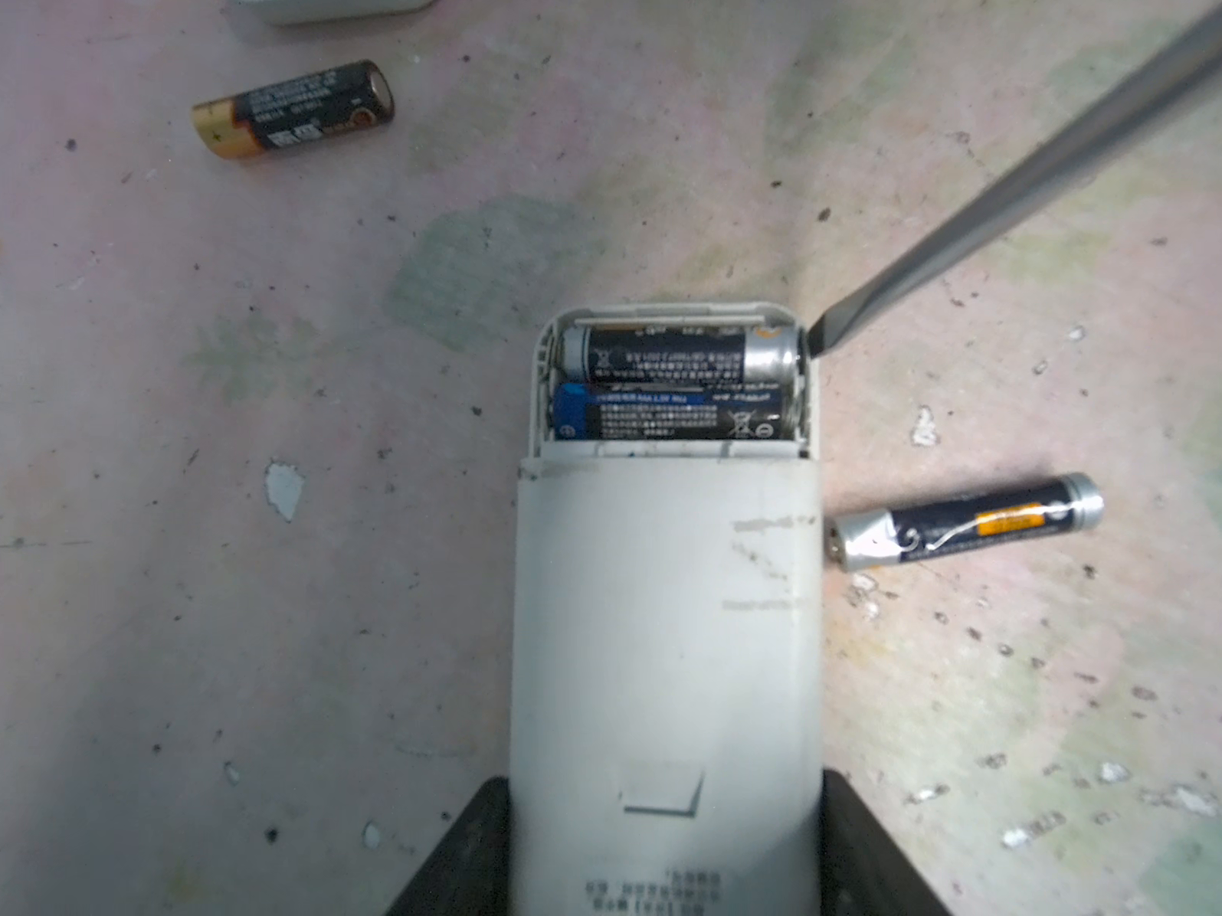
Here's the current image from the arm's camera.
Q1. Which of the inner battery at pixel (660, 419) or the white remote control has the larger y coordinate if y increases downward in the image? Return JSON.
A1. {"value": "the white remote control"}

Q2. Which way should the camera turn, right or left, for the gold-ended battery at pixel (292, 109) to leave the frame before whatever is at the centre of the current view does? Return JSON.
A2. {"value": "right"}

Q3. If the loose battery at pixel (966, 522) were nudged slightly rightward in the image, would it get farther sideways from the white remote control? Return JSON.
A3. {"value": "yes"}

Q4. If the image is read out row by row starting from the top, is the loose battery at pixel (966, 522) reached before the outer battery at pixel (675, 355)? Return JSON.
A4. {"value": "no"}

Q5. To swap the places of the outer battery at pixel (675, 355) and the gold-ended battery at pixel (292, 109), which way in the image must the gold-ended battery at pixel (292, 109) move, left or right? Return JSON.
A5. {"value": "right"}

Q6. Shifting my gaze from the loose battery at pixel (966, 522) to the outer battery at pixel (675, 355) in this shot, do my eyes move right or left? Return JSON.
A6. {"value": "left"}

